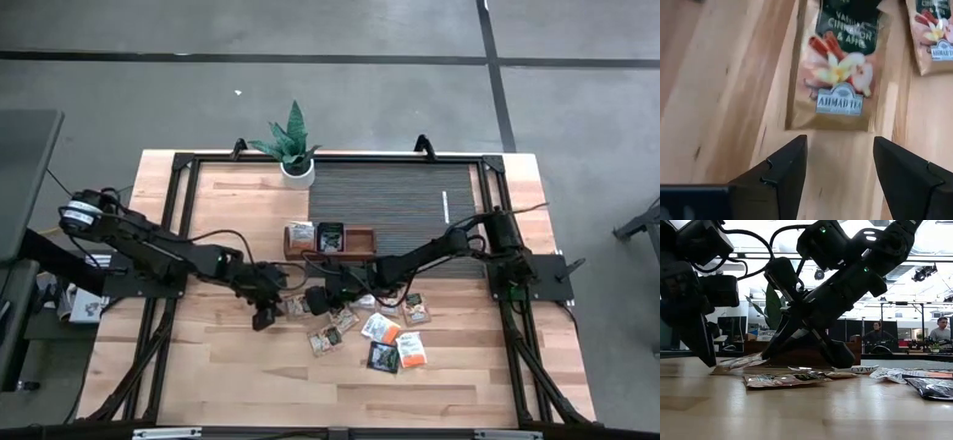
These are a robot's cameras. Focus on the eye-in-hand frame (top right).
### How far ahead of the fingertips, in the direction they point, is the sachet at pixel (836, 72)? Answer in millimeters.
14

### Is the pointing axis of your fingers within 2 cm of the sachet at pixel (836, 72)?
no

